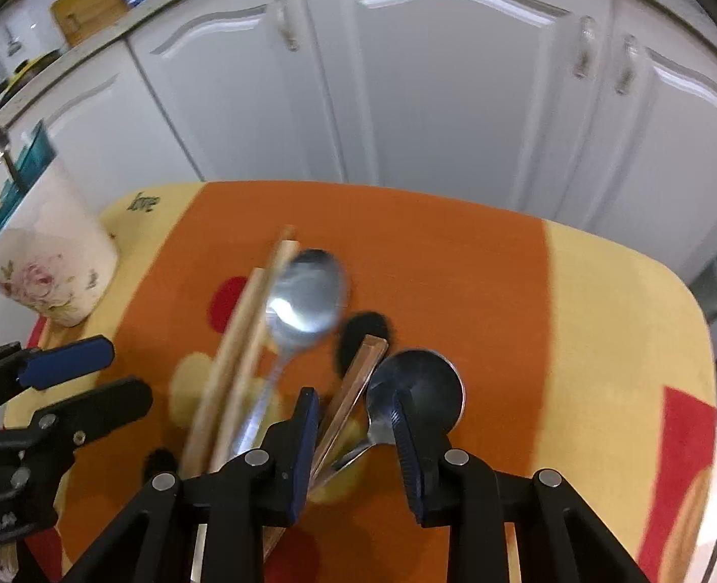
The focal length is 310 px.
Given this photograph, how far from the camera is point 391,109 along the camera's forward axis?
47.6 cm

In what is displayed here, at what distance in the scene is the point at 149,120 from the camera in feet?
1.825

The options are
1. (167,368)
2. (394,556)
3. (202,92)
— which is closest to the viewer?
(394,556)

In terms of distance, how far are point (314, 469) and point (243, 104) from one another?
2.213 ft

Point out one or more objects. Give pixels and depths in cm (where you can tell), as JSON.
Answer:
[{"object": "floral cup", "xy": [48, 274]}, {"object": "flat copper-coloured handle", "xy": [360, 376], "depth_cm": 12.5}]

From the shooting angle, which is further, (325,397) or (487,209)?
(487,209)

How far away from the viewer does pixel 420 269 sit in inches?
6.32

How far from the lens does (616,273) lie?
5.62 inches

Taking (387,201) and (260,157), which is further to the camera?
(260,157)

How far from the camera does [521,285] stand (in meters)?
0.148

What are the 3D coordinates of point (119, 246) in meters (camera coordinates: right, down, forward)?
(-0.215, -0.047, 0.221)

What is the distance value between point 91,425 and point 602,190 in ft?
2.259

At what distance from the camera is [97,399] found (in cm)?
8.0

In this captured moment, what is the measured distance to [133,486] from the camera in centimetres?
11.4

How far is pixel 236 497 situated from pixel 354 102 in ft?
1.898

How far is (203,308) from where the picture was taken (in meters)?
0.168

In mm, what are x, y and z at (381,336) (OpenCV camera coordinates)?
(11, 21, 144)

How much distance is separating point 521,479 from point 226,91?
0.729 m
